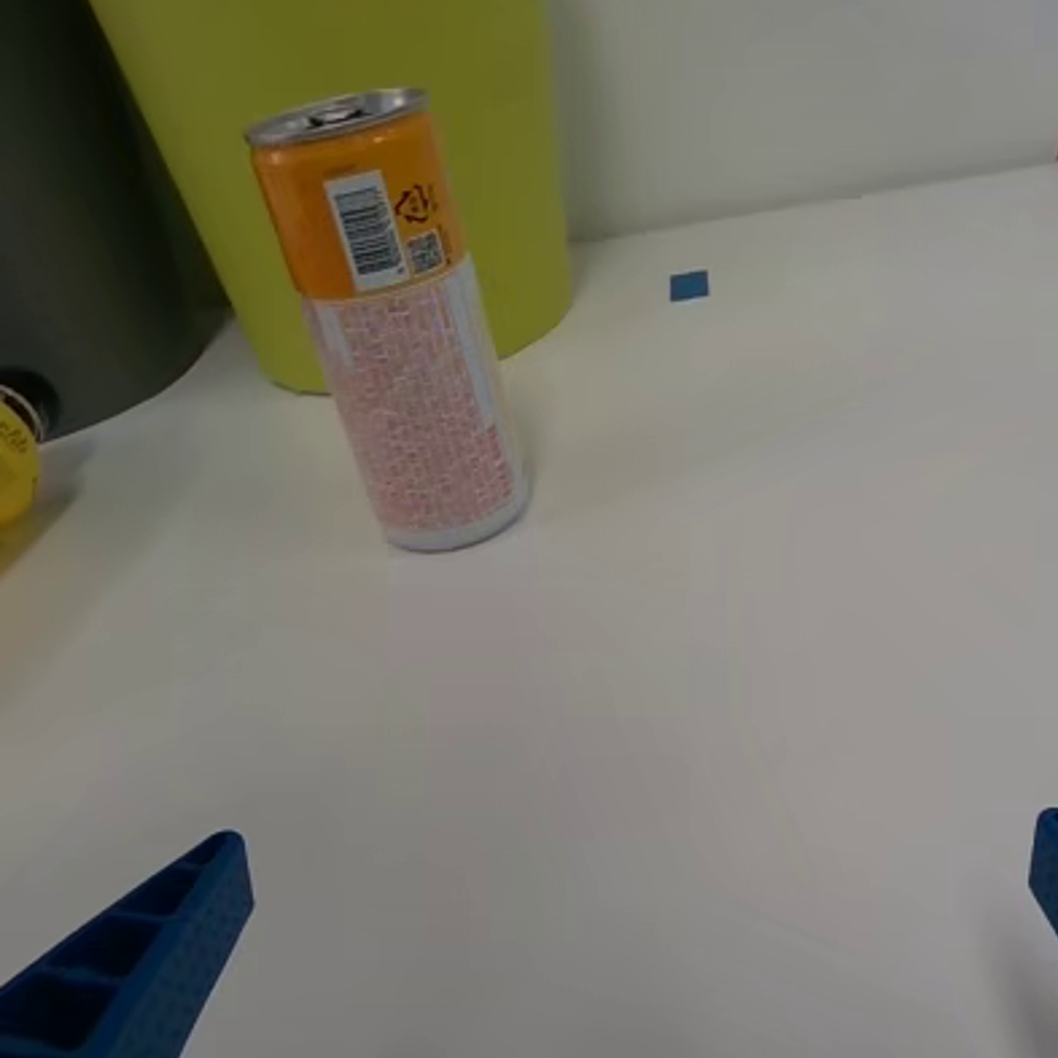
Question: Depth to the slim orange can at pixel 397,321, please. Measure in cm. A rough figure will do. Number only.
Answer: 30

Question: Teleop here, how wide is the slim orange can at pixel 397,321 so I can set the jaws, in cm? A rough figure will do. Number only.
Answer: 5

